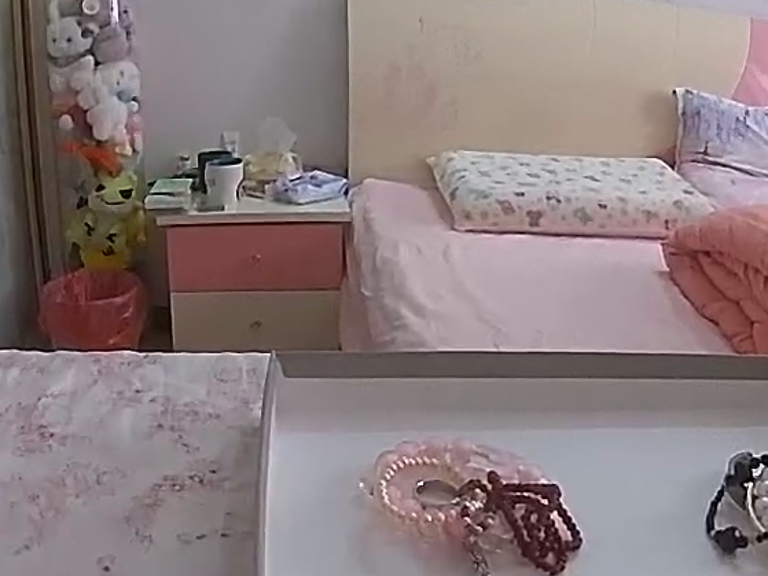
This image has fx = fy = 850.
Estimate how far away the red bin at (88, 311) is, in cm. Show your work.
Real size ≈ 26.9 cm
Opposite edges: (39, 309), (147, 309)
Apparent size = 147 − 39 = 108 px
Depth = focal length × real size / apparent size = 850 × 26.9 / 108 = 211.7 cm
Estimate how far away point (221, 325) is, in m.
2.127
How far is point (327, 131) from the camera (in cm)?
225.2
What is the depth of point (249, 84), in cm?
220.3
